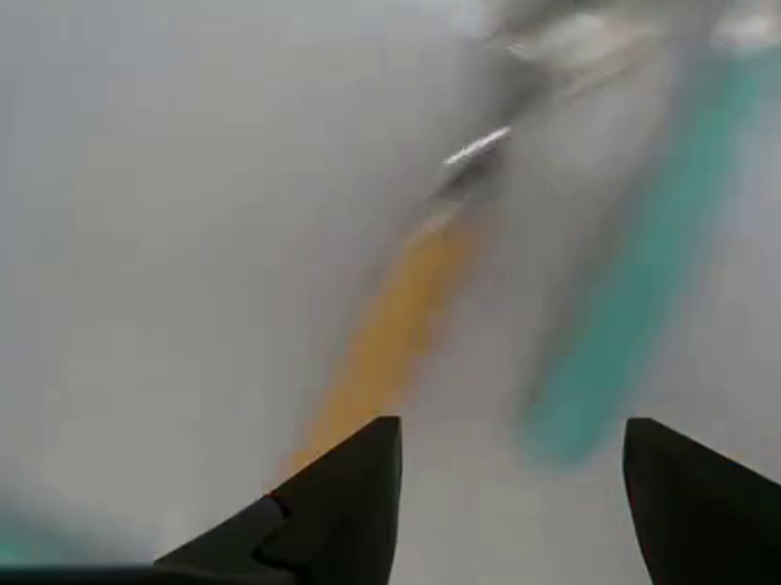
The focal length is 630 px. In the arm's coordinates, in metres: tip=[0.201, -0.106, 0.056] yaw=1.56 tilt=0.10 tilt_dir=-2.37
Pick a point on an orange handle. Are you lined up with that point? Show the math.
Orange handle: at (387, 335)
Going straight down, the gripper lands at: (511, 344)
Offset right in the picture ≈ -0.033 m
Offset up in the picture ≈ 0.003 m
Picture right, in the arm's axes = (cos(yaw), sin(yaw)) = (cos(1.56), sin(1.56)) = (0.011, 1.000)
Picture up, in the arm's axes = (-sin(yaw), cos(yaw)) = (-1.000, 0.011)
Move = offset right × picture right + offset up × picture up = -0.033 × (0.011, 1.000) + 0.003 × (-1.000, 0.011) = (-0.003, -0.033) m
New position = tip + move = (0.201, -0.106) + (-0.003, -0.033) = (0.198, -0.139) m
Length of the move = √((-0.003)² + (-0.033)²) = 0.033 m
Lined up (within 0.02 m)? 0.033 ≥ 0.02, so no
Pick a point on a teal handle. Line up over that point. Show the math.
Teal handle: at (653, 238)
Going straight down, the gripper lands at: (511, 344)
Offset right in the picture ≈ 0.034 m
Offset up in the picture ≈ 0.029 m
Picture right, in the arm's axes = (cos(yaw), sin(yaw)) = (cos(1.56), sin(1.56)) = (0.011, 1.000)
Picture up, in the arm's axes = (-sin(yaw), cos(yaw)) = (-1.000, 0.011)
Move = offset right × picture right + offset up × picture up = 0.034 × (0.011, 1.000) + 0.029 × (-1.000, 0.011) = (-0.029, 0.034) m
New position = tip + move = (0.201, -0.106) + (-0.029, 0.034) = (0.172, -0.072) m
Length of the move = √((-0.029)² + 0.034²) = 0.045 m
Lined up before moving (within 0.02 m)? 0.045 ≥ 0.02, so no
